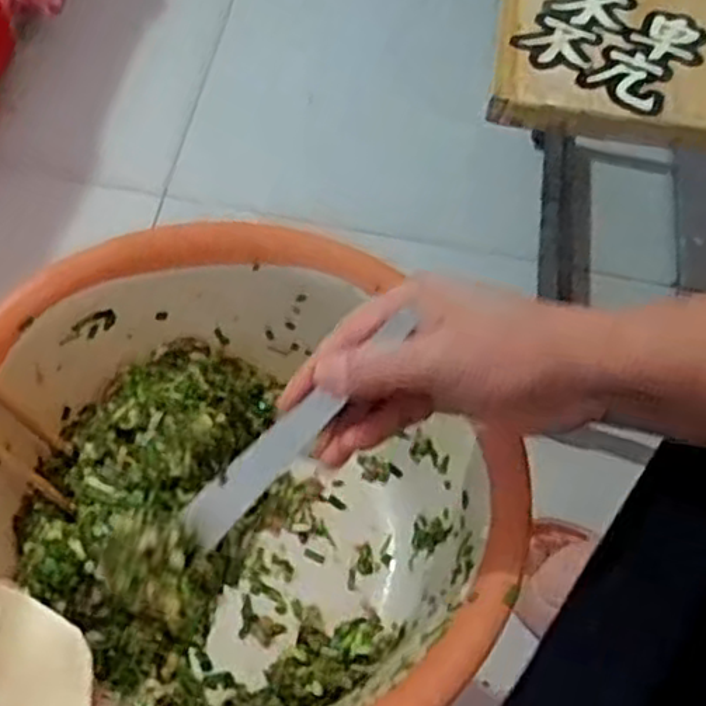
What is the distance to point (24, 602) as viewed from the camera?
12.19 inches

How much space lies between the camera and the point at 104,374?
531mm

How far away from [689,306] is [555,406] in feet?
0.215

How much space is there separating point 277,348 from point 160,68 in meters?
1.227

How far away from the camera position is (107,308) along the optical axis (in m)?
0.505

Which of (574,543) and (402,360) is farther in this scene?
(574,543)

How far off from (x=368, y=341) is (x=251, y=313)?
6.83 inches

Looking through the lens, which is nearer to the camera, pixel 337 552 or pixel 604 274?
pixel 337 552

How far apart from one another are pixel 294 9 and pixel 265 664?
4.490 feet

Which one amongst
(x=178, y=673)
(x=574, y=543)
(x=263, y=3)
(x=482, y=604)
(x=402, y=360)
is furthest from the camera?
(x=263, y=3)

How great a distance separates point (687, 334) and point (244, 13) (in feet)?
4.669

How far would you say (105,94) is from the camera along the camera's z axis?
5.222 ft

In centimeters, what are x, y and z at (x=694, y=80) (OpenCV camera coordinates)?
(15.5, -12.3, 42.5)

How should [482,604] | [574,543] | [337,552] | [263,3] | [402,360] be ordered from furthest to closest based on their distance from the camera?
[263,3] → [574,543] → [337,552] → [482,604] → [402,360]

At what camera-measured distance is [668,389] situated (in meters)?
0.370

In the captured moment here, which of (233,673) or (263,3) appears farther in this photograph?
(263,3)

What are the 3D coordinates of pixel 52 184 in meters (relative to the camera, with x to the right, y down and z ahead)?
(-0.360, -0.201, 1.080)

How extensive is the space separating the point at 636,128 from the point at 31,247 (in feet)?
2.819

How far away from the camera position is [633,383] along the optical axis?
0.370 metres

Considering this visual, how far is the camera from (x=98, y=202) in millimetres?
1103

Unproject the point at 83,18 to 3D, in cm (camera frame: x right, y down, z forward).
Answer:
(-45.6, -56.4, 153.7)

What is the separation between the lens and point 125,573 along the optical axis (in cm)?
37.0

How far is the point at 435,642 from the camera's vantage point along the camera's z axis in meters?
0.410
